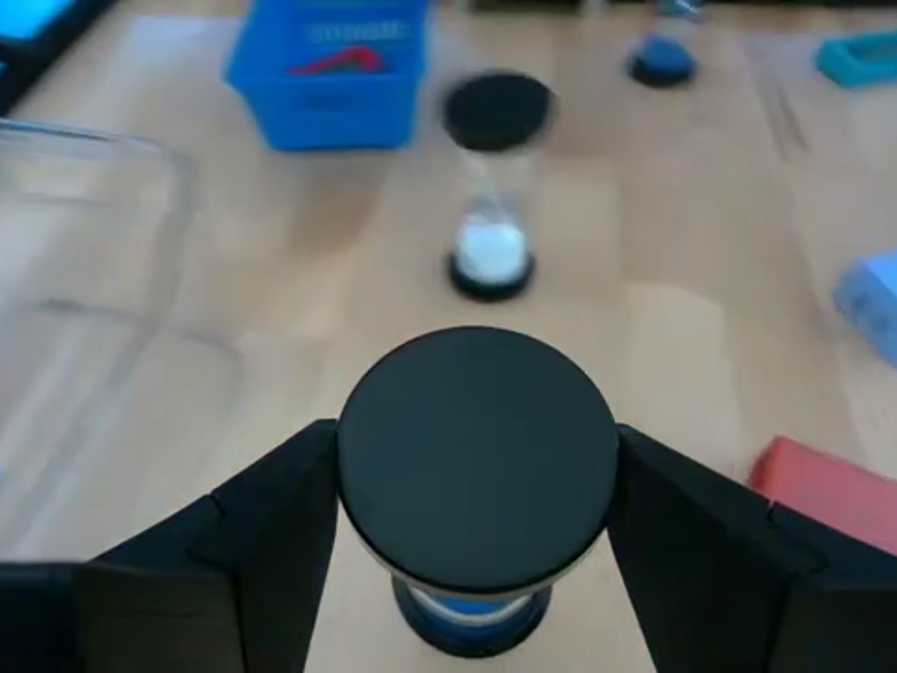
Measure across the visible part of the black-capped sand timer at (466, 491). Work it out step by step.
Physical span ≈ 4.3 cm
Edge pixels: (366, 545), (610, 414)
Span in pixels = √((610 - 366)² + (545 - 414)²) = 277 px
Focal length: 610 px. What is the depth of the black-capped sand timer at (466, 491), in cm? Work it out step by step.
Depth = focal length · physical span / span in pixels = 610 · 4.3 / 277 = 9.5 cm
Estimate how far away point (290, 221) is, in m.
0.353
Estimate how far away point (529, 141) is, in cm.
23.4
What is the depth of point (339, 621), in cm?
22.2
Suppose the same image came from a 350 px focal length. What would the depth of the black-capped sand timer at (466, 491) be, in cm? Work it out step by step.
Depth = focal length · physical span / span in pixels = 350 · 4.3 / 277 = 5.4 cm
